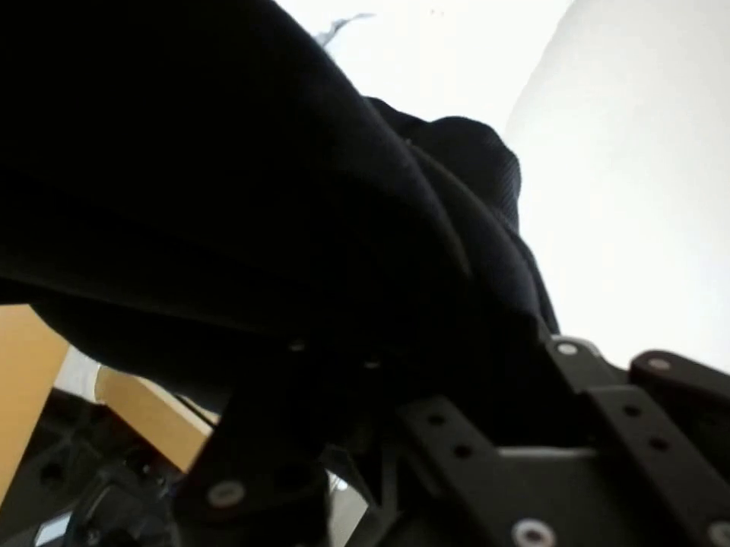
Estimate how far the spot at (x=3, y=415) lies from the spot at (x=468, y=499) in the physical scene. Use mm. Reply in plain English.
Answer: The estimated distance from the spot at (x=3, y=415) to the spot at (x=468, y=499) is 708mm.
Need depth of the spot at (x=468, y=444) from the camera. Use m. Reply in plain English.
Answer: The spot at (x=468, y=444) is at a depth of 0.091m.
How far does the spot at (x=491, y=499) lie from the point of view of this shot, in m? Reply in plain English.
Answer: The camera sees the spot at (x=491, y=499) at a depth of 0.075m.
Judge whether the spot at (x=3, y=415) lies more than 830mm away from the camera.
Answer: Nope
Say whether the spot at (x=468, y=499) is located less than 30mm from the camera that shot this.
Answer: Nope
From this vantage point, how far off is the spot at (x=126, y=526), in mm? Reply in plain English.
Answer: Looking through the camera, the spot at (x=126, y=526) is about 808mm away.
